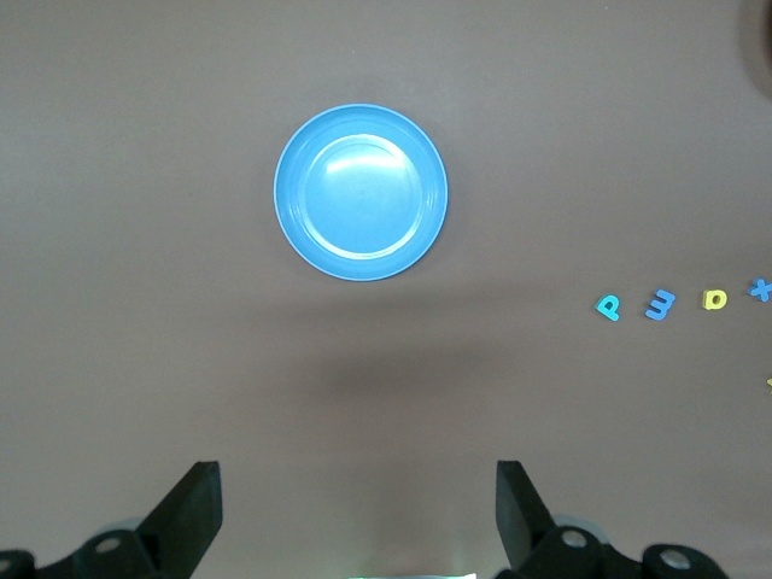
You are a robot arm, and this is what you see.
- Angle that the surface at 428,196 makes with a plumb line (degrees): 68°
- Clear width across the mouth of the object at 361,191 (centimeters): 18.5 cm
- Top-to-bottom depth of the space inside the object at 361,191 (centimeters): 1.7 cm
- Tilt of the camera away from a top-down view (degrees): 11°
